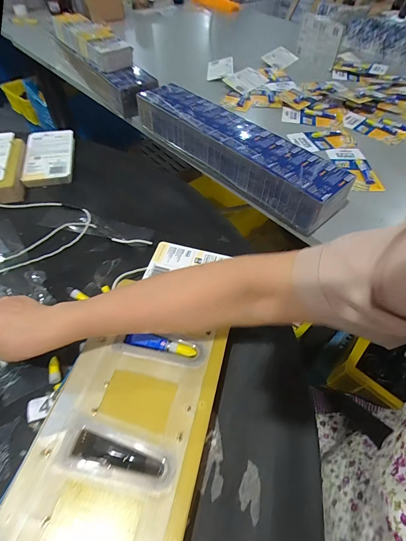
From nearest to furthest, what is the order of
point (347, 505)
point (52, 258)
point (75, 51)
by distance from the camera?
point (347, 505)
point (52, 258)
point (75, 51)

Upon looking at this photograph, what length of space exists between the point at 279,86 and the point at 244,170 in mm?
647

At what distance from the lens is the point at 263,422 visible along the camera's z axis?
0.336 m

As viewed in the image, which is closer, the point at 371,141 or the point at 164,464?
the point at 164,464

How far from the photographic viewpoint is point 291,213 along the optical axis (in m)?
0.534

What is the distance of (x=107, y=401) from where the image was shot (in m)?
0.311

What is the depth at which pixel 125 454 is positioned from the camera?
29.0 centimetres

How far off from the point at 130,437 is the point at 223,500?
115 mm

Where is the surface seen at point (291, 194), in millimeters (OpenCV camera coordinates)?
(158, -135, 511)

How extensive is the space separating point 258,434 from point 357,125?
2.850ft

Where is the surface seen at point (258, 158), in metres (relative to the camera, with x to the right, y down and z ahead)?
(0.105, -0.214, 0.549)

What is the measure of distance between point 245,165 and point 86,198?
32.3 cm

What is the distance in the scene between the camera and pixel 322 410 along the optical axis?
44.2 cm

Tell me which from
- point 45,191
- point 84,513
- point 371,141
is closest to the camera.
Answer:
point 84,513

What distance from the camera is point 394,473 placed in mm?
189

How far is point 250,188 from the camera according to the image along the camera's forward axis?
58.0 cm

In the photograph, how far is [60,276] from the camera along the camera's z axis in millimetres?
455

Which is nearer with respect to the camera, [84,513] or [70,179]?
[84,513]

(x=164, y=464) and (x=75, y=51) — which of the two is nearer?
(x=164, y=464)

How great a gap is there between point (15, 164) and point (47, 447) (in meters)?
0.533

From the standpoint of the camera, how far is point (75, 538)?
0.809 ft

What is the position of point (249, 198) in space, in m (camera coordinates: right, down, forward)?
(0.097, -0.150, 0.599)

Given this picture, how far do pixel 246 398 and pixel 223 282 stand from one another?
0.166 meters
